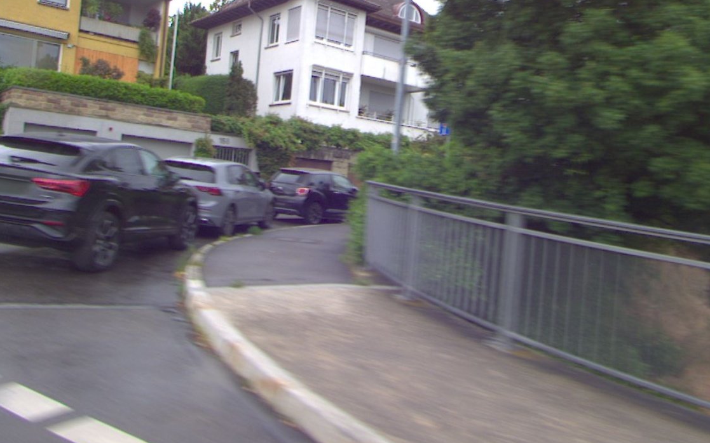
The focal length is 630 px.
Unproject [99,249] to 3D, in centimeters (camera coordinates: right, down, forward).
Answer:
(-305, 32, 742)

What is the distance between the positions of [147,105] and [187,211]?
14.1m

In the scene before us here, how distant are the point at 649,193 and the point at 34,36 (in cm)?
2484

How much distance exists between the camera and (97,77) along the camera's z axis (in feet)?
70.2

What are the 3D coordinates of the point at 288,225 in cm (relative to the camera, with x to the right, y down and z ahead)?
(-174, 9, 1621)

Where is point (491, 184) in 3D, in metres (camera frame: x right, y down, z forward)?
(2.19, -0.58, 10.16)

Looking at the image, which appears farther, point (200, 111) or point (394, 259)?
point (200, 111)

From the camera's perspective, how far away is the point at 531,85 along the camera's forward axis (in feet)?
28.5

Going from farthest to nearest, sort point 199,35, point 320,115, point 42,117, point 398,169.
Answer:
point 199,35 > point 320,115 > point 42,117 > point 398,169

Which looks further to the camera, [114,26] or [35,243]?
[114,26]

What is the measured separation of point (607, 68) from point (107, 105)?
1816 centimetres

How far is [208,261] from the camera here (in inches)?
337

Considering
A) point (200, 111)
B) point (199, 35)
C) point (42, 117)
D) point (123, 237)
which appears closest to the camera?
point (123, 237)

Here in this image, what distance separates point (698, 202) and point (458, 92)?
417cm

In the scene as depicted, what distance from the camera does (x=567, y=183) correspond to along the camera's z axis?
9835 mm

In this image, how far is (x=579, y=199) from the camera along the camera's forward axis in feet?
30.6

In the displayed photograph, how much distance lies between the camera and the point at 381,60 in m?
35.7

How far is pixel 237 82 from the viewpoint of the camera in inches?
1038

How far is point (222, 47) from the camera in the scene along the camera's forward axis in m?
40.3

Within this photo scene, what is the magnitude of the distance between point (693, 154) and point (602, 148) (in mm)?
1093

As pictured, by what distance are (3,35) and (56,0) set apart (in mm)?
2668

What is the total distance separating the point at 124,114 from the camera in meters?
21.9
